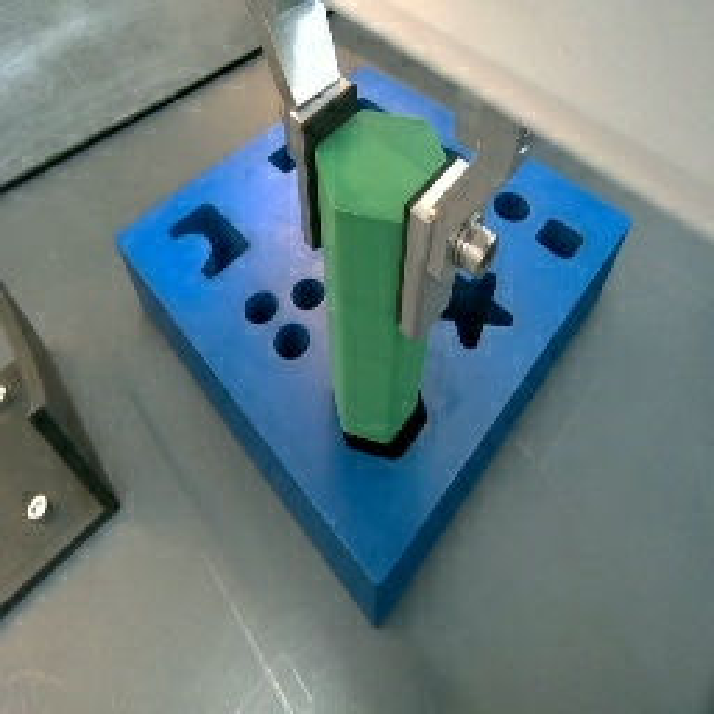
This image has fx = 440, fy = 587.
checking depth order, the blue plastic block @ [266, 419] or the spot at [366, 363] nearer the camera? The spot at [366, 363]
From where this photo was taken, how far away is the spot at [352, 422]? 18.2 centimeters
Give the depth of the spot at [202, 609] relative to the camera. 21.3 centimeters
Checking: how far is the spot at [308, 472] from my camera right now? 19.1 centimeters
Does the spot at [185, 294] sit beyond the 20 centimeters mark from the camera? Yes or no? Yes
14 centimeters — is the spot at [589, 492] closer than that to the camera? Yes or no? No
